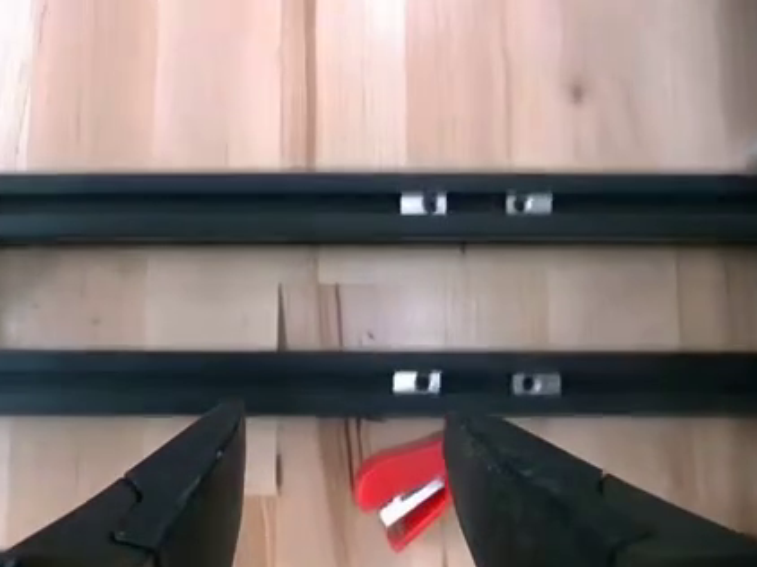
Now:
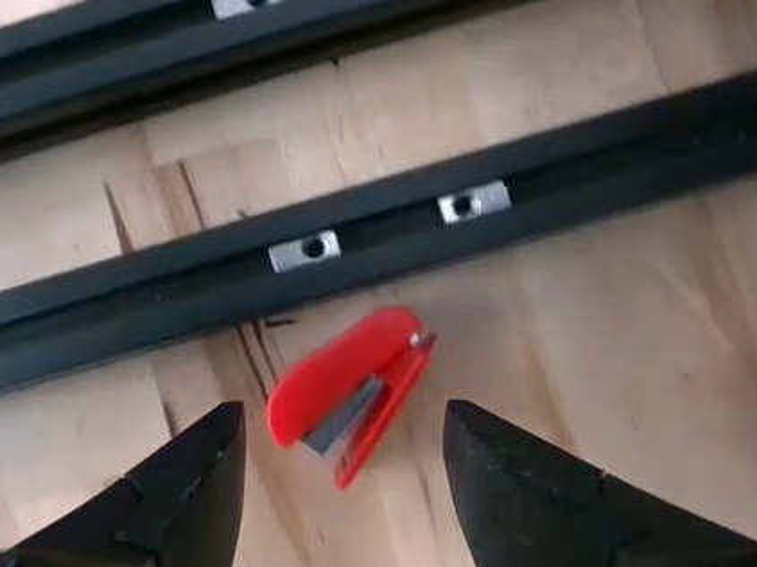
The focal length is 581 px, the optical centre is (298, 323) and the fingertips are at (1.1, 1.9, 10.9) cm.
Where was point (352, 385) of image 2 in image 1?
[419, 481]
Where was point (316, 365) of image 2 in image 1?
[396, 458]
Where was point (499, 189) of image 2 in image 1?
[556, 379]
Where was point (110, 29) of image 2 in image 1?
[323, 194]
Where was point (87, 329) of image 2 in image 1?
[237, 390]
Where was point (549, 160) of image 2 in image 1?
[593, 371]
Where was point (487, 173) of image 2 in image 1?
[551, 366]
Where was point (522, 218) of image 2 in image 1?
[564, 402]
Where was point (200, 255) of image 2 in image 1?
[338, 367]
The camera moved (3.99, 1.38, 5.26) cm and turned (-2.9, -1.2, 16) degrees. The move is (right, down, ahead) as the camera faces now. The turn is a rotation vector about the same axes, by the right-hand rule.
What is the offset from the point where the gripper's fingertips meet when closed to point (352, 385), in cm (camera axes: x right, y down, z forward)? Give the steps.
Same point in image 1: (419, 481)
Lens distortion: small
With the camera's turn undone = (419, 481) rotated by (2.9, 1.2, -16) degrees = (465, 410)
Parallax in x = 465 − 352 = 113 px
Pixels from centre = 465 − 298 = 167 px
Depth = (focal length × move right − pixels from centre × move ahead) ÷ parallax = (581 × 3.99 − 167 × 5.26) ÷ 113 = (2318.19 − 878.42) ÷ 113 = 1439.77 ÷ 113 = 12.7 cm
Right of the camera = (x − centre x) × depth ÷ focal length = (352 − 298) × 12.7 ÷ 581 = 1.2 cm
Down from the camera = (y − centre y) × depth ÷ focal length = (385 − 323) × 12.7 ÷ 581 = 1.4 cm
From the fingertips = (right, down, depth) − fingertips = (1.2, 1.4, 12.7) − (1.1, 1.9, 10.9) = (0.1, -0.5, 1.8) cm
Would the fingertips close on that exact spot? no
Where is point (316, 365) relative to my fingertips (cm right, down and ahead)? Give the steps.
Same point in image 1: (396, 458)
Lens distortion: small
With the camera's turn undone = (396, 458) rotated by (2.9, 1.2, -16) degrees = (437, 395)
Parallax in x = 437 − 316 = 121 px
Pixels from centre = 437 − 298 = 139 px
Depth = (focal length × move right − pixels from centre × move ahead) ÷ parallax = (581 × 3.99 − 139 × 5.26) ÷ 121 = (2318.19 − 731.14) ÷ 121 = 1587.05 ÷ 121 = 13.1 cm
Right of the camera = (x − centre x) × depth ÷ focal length = (316 − 298) × 13.1 ÷ 581 = 0.4 cm
Down from the camera = (y − centre y) × depth ÷ focal length = (365 − 323) × 13.1 ÷ 581 = 0.9 cm
From the fingertips = (right, down, depth) − fingertips = (0.4, 0.9, 13.1) − (1.1, 1.9, 10.9) = (-0.7, -1.0, 2.2) cm
Would the fingertips close on that exact spot? no
